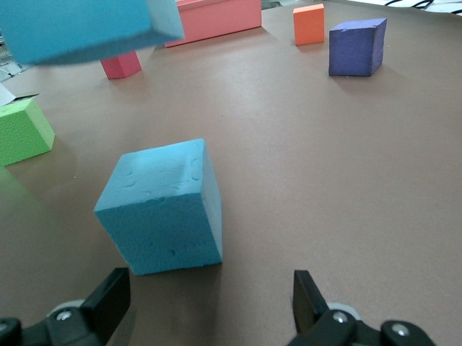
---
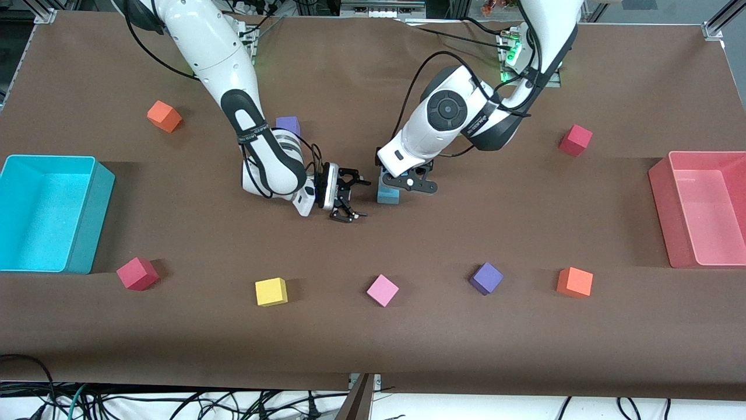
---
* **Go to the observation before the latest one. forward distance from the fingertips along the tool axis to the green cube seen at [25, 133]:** 8.5 inches
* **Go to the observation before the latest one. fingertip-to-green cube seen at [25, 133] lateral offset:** 10.3 inches to the left
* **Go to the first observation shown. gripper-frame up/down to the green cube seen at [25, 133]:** 3.5 inches up
